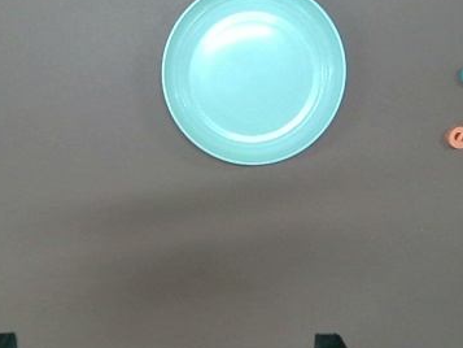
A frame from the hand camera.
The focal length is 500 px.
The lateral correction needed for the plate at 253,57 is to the right.
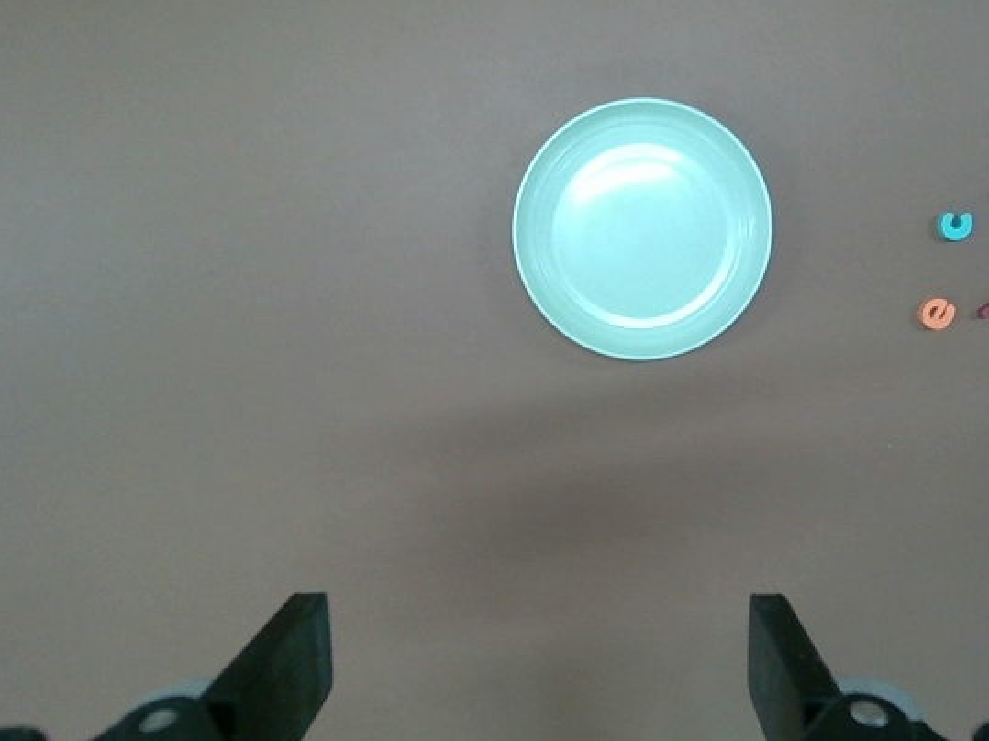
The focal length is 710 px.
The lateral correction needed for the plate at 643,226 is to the right.
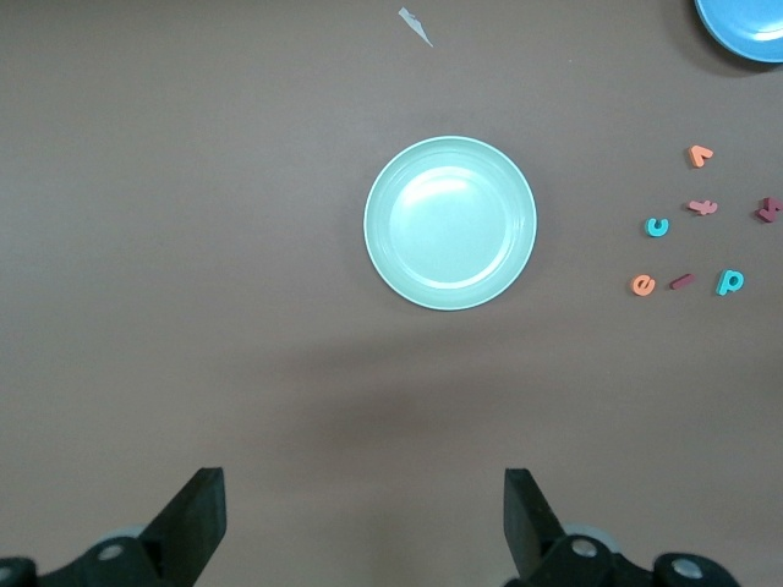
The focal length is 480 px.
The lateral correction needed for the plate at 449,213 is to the right.
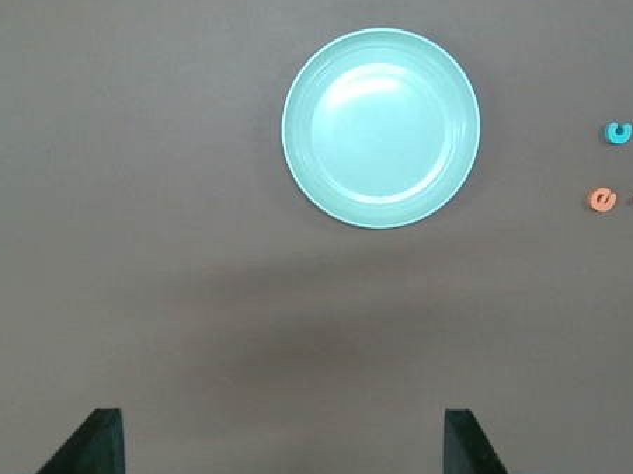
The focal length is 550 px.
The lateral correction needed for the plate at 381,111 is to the right.
